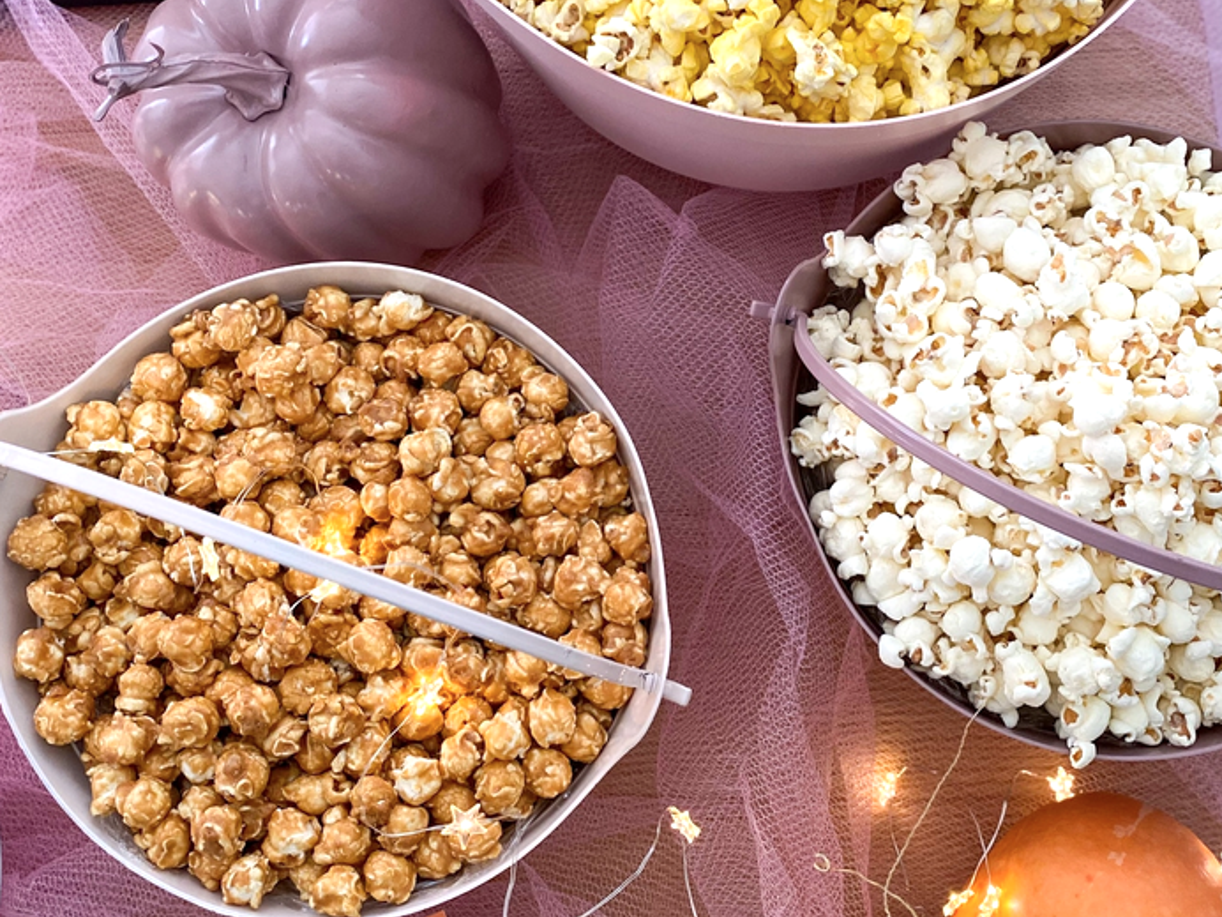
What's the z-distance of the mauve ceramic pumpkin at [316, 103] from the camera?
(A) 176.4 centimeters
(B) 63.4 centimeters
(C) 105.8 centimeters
(B)
